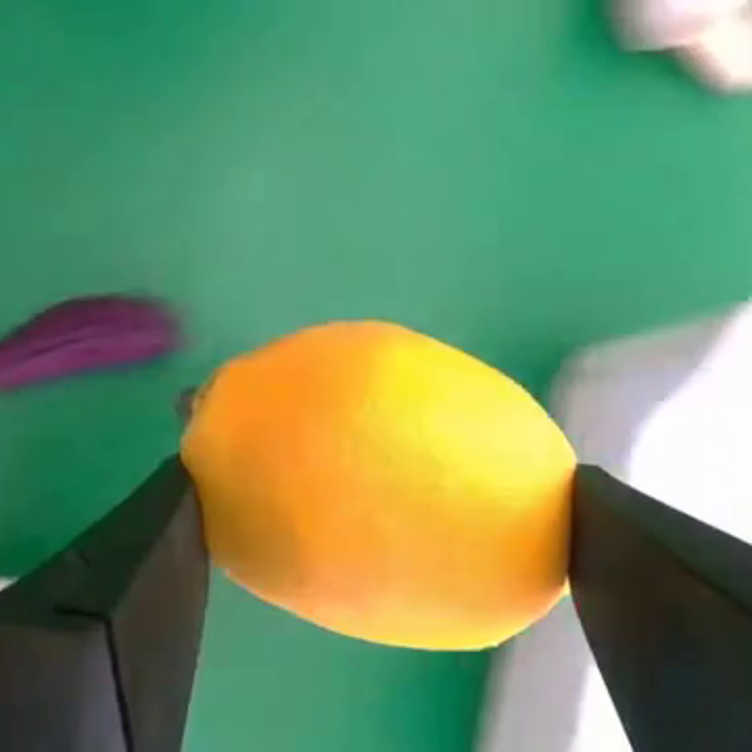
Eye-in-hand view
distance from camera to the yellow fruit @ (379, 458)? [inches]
3.6
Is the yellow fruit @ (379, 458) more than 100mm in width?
No.
